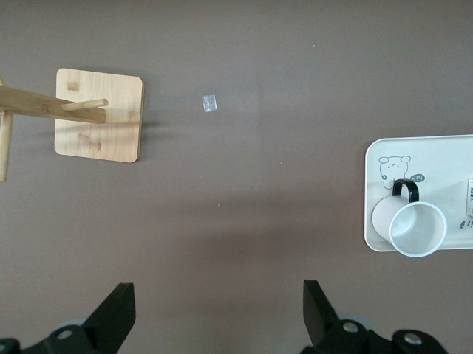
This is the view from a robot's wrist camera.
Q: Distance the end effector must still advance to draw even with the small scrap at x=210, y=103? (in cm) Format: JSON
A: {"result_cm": 38.5}
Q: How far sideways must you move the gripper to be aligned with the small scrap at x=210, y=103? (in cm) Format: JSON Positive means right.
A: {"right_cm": -4.4}
